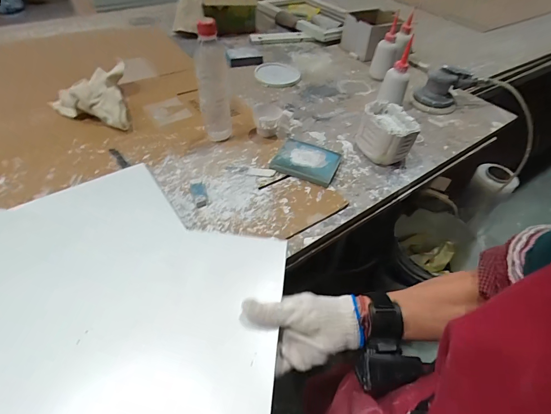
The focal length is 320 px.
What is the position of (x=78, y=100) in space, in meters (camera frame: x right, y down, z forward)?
(-0.407, -0.220, 0.661)

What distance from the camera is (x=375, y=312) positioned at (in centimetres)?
35.3

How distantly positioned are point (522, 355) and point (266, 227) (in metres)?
0.396

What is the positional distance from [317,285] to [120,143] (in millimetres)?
781

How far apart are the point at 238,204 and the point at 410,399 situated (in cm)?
36.6

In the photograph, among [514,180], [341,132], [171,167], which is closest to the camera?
[171,167]

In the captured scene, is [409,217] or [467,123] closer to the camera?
[467,123]

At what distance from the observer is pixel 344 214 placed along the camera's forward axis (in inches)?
22.03

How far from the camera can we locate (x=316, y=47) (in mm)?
1029

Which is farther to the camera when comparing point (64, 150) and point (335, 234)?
point (64, 150)

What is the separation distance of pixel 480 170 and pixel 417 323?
98.8 centimetres

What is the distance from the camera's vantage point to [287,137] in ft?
2.310

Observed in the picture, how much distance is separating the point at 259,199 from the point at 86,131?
0.404 metres

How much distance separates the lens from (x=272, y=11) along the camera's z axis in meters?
1.184

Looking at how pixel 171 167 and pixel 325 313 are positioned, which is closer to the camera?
pixel 325 313

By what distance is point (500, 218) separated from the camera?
163.5 cm

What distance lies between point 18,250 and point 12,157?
245 mm

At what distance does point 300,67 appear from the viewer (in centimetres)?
92.3

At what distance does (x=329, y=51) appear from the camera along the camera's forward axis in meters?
1.038

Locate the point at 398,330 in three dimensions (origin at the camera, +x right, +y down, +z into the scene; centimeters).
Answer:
(13.6, 13.6, 35.4)

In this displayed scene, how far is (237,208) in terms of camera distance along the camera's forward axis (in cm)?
54.8

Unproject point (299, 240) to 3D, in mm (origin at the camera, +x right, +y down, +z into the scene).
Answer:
(40, 54, 519)

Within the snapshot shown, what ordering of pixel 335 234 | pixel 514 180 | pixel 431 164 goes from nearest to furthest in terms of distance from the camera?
1. pixel 335 234
2. pixel 431 164
3. pixel 514 180
